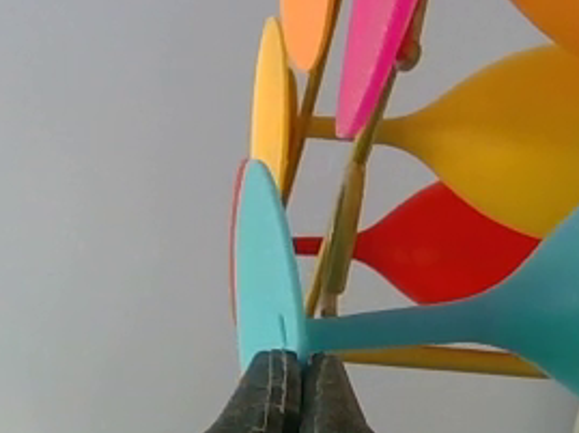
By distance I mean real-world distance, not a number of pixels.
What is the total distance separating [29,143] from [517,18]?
19.24 inches

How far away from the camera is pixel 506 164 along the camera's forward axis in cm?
30.5

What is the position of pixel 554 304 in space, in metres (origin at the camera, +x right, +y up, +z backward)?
(0.056, -0.019, -0.175)

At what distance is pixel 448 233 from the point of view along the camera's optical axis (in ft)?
1.216

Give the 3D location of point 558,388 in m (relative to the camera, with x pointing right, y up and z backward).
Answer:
(0.266, -0.170, -0.811)

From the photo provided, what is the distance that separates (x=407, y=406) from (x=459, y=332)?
649 mm

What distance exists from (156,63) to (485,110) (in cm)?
54.7

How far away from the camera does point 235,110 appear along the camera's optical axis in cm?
81.0

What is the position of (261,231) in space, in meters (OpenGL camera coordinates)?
(-0.006, -0.003, -0.183)

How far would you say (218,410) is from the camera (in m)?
0.780

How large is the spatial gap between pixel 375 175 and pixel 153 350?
0.874ft

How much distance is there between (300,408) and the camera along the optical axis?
0.113 meters

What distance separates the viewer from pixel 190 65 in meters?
0.810

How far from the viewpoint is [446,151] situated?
0.315 meters

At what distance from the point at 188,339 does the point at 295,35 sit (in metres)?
0.553

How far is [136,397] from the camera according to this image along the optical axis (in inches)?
30.44

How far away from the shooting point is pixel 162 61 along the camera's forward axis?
808 millimetres

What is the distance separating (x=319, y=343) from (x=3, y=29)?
2.374 feet
